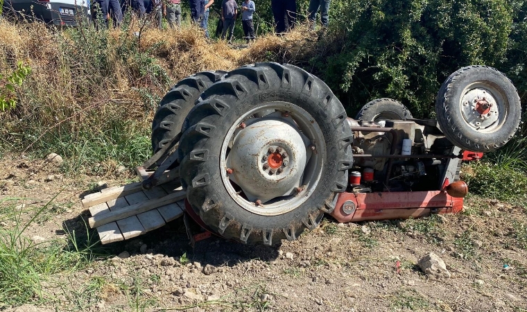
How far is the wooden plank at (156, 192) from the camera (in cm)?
435.9
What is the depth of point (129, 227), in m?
3.807
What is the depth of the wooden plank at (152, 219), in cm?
390.6
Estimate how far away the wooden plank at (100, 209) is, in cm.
408.6
